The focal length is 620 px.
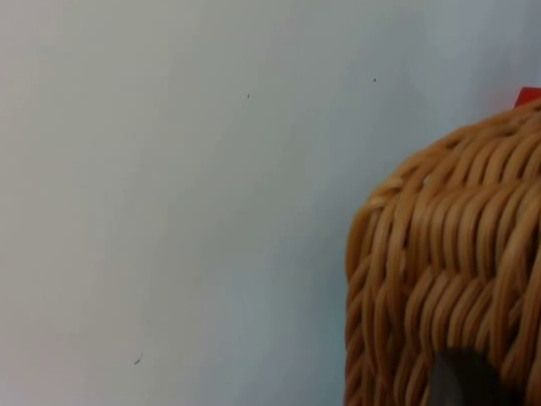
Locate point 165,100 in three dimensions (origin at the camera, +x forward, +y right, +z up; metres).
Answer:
(0.257, -0.043, 0.042)

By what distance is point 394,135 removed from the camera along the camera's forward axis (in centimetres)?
38.1

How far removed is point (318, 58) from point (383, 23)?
0.06 metres

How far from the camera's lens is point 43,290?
23.1 cm

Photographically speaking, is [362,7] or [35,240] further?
[362,7]

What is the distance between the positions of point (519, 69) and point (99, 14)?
0.38m

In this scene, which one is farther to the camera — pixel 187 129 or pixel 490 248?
pixel 187 129

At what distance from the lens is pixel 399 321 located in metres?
0.13

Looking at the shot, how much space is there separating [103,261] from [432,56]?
0.26 metres

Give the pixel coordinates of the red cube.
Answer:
(538, 95)

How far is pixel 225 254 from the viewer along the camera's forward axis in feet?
0.96

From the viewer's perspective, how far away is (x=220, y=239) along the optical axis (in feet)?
0.95

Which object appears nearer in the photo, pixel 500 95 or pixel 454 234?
pixel 454 234

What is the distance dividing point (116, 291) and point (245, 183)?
0.08m

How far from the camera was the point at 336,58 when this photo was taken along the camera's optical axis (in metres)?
0.33

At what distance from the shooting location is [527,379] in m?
0.10

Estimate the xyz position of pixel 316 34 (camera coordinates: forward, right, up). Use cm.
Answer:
(31.6, 2.4, 8.5)

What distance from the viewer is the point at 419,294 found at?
12.2 centimetres
